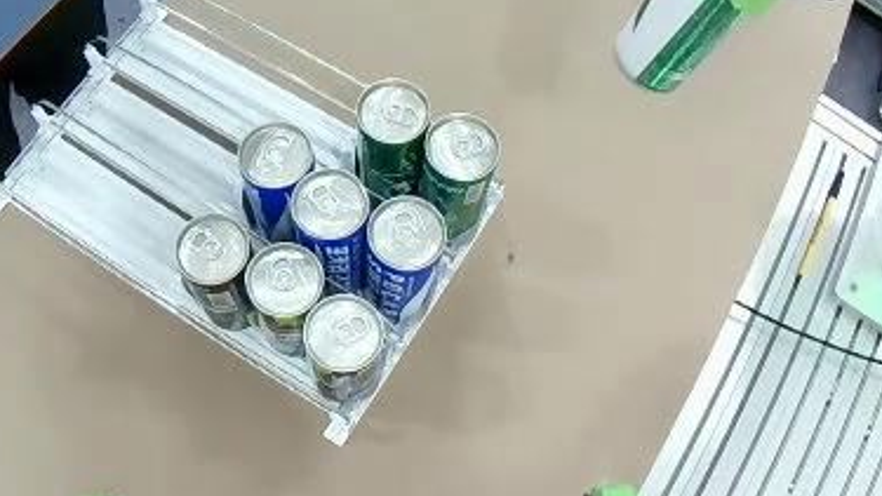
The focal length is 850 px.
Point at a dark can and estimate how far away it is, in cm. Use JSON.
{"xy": [210, 245], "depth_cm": 56.1}
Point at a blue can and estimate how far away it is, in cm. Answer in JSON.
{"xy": [405, 233], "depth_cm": 54.5}
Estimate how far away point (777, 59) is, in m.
0.767
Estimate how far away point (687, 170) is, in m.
0.722
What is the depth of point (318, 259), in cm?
55.6
